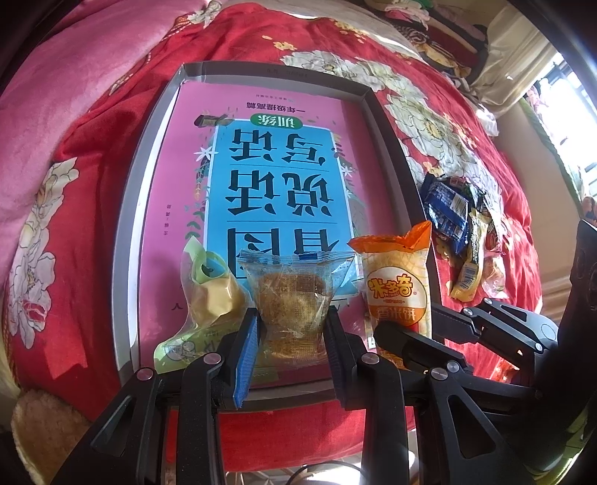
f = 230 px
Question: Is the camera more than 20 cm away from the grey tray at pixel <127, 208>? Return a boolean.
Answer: False

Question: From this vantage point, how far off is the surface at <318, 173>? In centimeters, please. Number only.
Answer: 19.0

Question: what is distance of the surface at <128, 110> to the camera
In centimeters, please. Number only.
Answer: 13.8

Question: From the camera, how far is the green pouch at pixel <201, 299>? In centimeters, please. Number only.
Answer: 11.4

